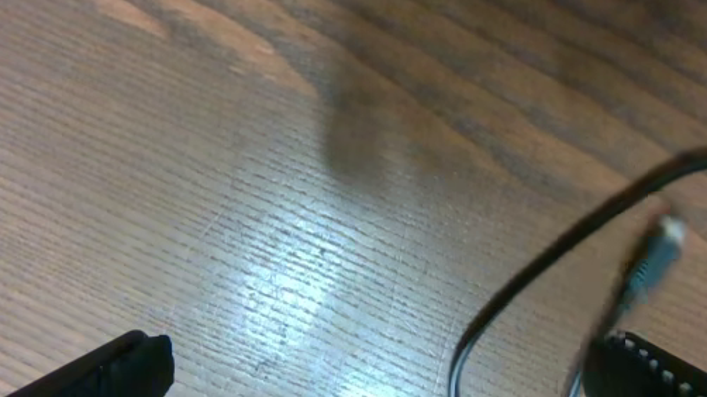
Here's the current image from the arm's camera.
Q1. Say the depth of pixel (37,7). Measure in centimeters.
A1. Around 17.6 cm.

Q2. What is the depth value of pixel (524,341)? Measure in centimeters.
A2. Around 17.6 cm.

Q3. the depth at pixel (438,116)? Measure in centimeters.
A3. Around 16.3 cm.

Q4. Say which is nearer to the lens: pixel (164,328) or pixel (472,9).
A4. Pixel (472,9).

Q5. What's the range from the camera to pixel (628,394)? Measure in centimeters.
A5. Around 8.3 cm.

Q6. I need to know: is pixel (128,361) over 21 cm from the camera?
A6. No.

